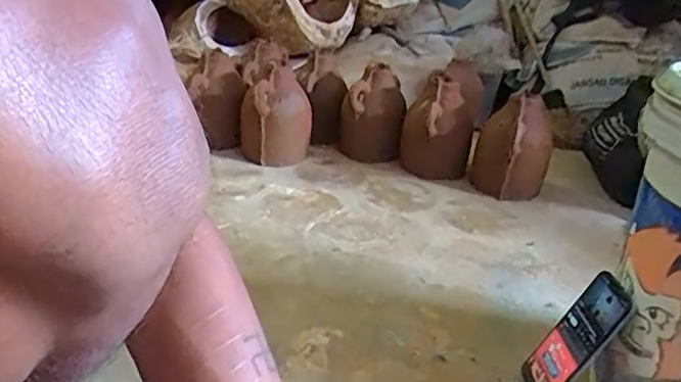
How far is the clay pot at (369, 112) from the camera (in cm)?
128.3
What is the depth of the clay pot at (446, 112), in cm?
123.5
